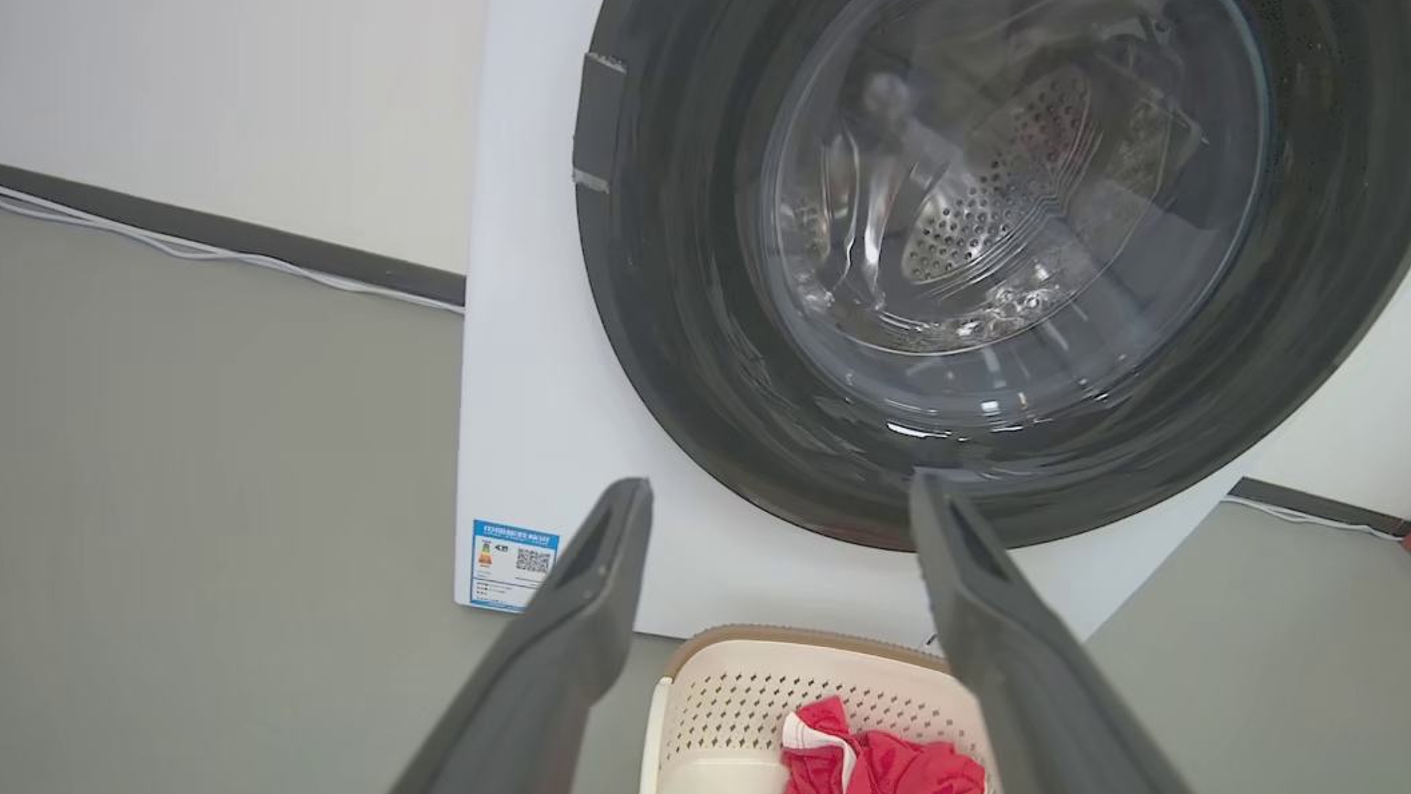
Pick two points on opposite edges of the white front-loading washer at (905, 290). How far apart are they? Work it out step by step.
Actual size ~ 55.7 cm
Edges: (468, 290), (1394, 290)
Apparent size = 1394 - 468 = 926 px
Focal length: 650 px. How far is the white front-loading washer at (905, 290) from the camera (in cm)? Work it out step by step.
Distance from the camera = focal length * actual size / apparent size = 650 * 55.7 / 926 = 39.1 cm
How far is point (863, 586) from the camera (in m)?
0.55
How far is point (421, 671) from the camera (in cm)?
52.4
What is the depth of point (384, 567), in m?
0.59
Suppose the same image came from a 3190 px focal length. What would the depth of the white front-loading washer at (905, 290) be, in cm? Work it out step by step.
Distance from the camera = focal length * actual size / apparent size = 3190 * 55.7 / 926 = 191.9 cm
